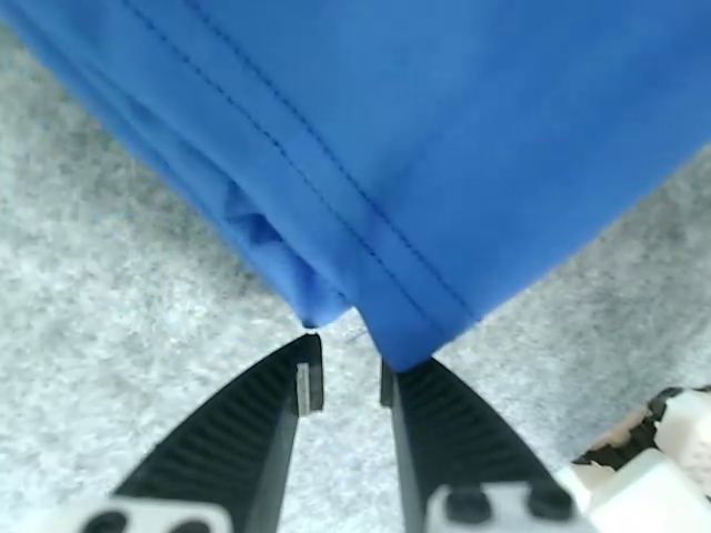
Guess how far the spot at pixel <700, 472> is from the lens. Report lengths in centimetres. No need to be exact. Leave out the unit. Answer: 21
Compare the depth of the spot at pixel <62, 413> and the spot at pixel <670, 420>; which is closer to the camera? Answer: spot at pixel <62, 413>
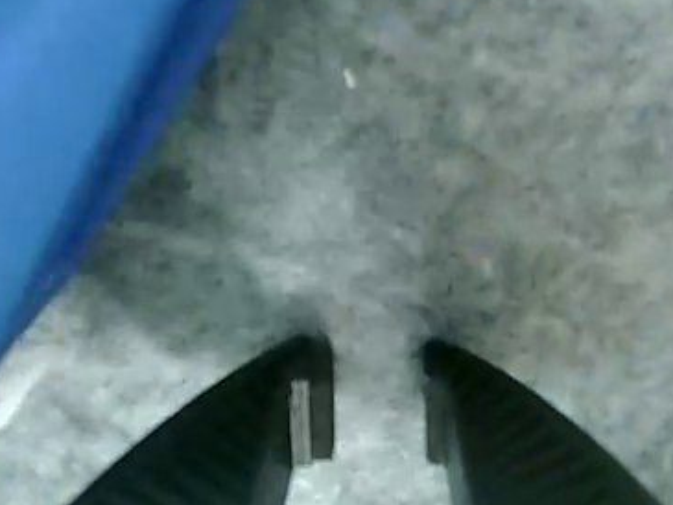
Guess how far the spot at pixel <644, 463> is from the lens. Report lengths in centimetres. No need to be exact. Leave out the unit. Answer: 15
